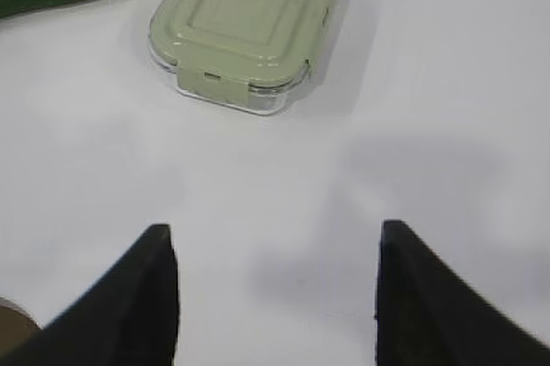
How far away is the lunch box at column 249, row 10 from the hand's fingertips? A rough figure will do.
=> roughly 11 in
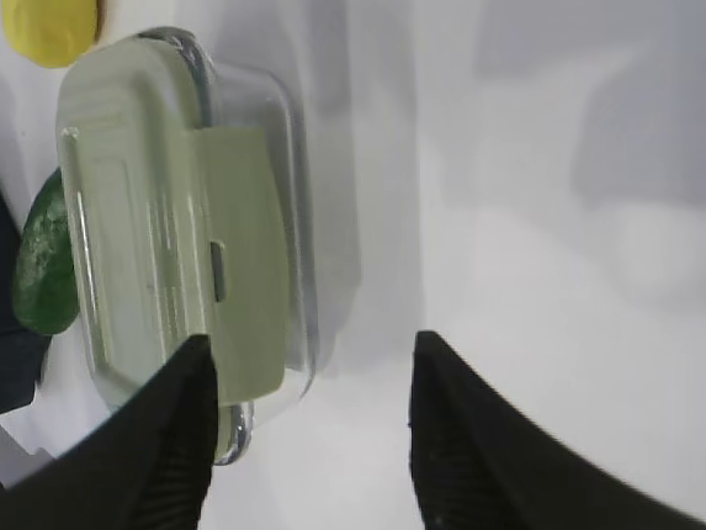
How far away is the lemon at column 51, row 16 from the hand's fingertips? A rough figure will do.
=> roughly 10 in
